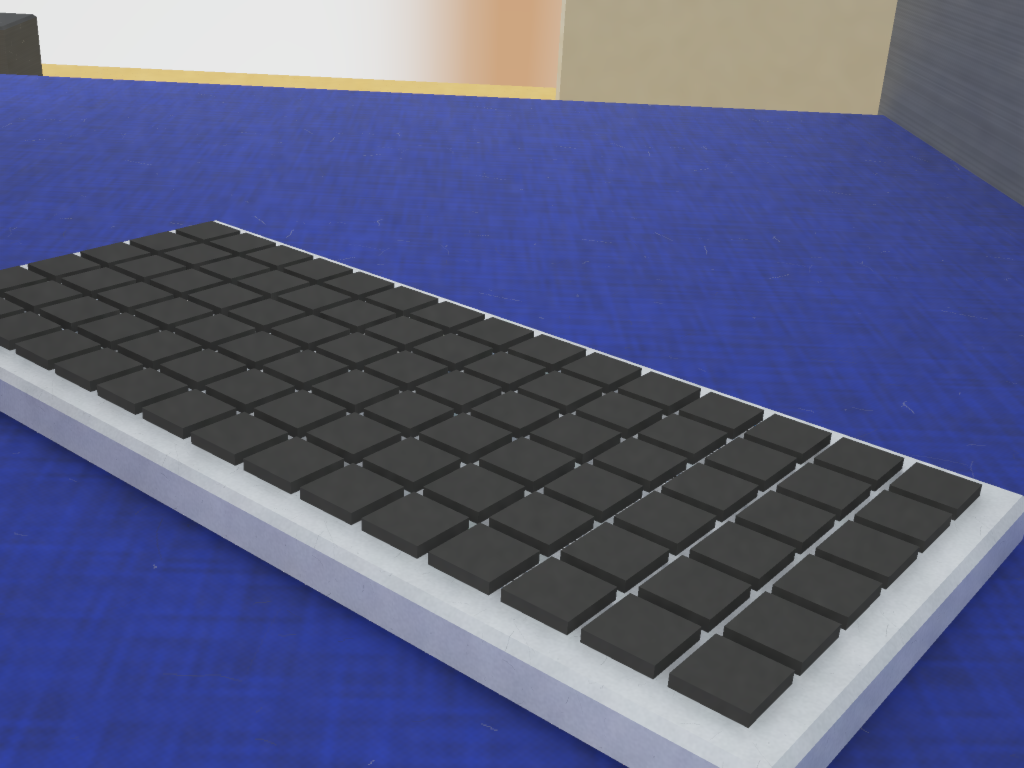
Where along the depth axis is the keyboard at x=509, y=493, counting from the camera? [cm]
26.7
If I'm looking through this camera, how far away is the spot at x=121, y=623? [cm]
24.4
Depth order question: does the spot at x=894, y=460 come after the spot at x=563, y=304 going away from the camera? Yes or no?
no
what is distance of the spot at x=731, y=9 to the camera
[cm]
257.9
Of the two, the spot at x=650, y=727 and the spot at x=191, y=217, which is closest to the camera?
spot at x=650, y=727
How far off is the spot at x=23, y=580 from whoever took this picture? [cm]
25.6
